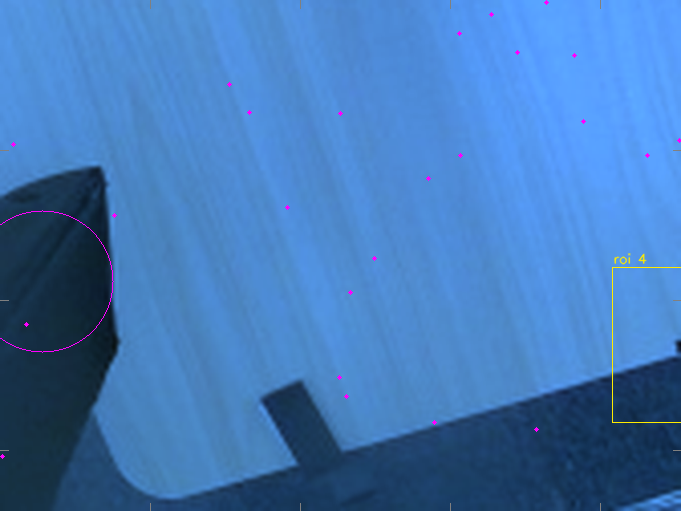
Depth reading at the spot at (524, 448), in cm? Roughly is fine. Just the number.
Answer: 120
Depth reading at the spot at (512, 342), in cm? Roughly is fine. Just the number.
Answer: 38
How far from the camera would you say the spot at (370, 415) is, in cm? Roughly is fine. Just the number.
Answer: 40
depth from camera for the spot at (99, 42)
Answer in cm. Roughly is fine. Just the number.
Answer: 34
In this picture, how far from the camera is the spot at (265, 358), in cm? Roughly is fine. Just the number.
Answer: 39
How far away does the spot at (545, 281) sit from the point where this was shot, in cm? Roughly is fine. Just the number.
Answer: 37
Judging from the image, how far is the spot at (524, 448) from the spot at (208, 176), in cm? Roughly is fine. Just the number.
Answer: 94
